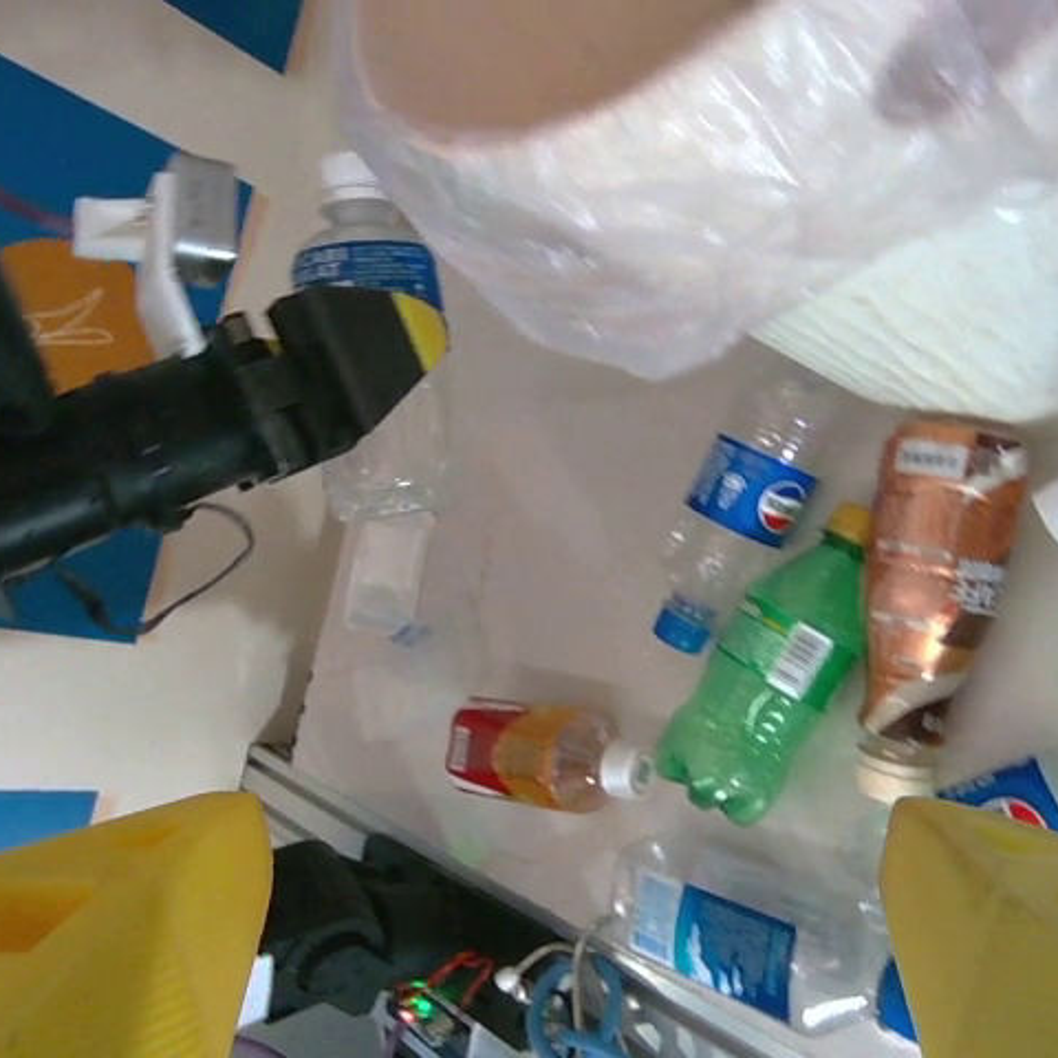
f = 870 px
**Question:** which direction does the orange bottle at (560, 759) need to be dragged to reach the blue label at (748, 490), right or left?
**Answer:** right

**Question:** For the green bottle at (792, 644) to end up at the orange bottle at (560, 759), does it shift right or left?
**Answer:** left

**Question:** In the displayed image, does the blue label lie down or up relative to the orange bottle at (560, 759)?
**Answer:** up

